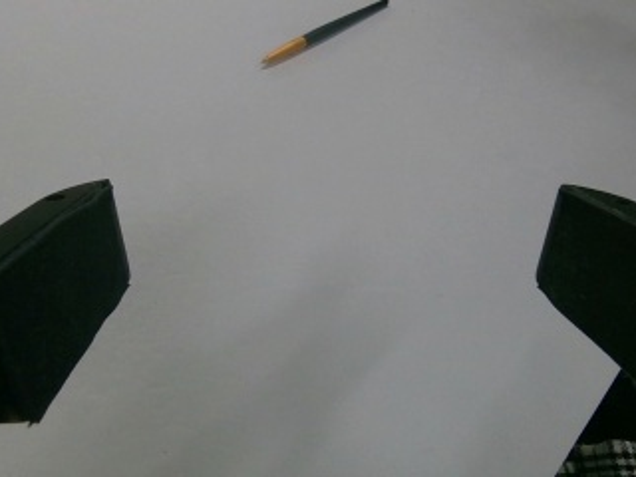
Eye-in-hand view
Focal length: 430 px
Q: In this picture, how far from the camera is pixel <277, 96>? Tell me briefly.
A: 26.8 cm, roughly.
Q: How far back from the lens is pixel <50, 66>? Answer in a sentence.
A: It's roughly 25.1 cm from the lens.
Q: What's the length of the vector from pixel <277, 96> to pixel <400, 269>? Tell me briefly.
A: Close to 13.6 cm.
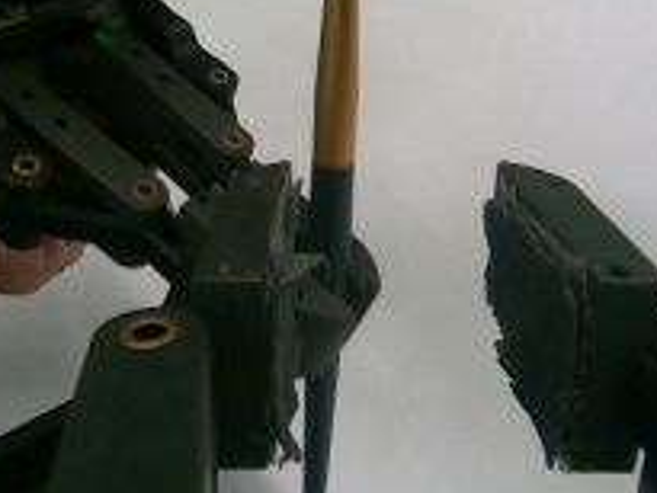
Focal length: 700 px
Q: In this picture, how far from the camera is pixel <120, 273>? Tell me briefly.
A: 32.9 cm, roughly.
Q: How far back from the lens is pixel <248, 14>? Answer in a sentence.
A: It's roughly 45.2 cm from the lens.
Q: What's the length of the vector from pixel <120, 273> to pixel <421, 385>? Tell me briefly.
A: Close to 15.3 cm.
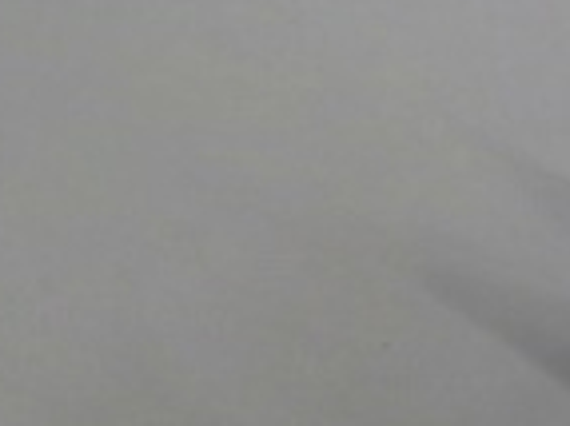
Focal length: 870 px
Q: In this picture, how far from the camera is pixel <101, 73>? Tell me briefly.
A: 32.1 cm, roughly.
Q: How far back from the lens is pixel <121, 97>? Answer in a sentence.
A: It's roughly 31.2 cm from the lens.
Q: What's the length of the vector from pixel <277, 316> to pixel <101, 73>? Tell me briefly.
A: Close to 12.7 cm.
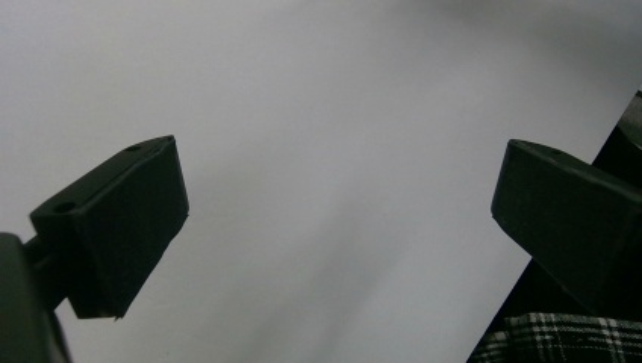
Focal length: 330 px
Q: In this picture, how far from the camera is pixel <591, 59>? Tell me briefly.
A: 29.7 cm, roughly.
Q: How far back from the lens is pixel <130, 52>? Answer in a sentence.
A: It's roughly 26.5 cm from the lens.
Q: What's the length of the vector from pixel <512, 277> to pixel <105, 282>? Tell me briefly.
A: Close to 19.1 cm.
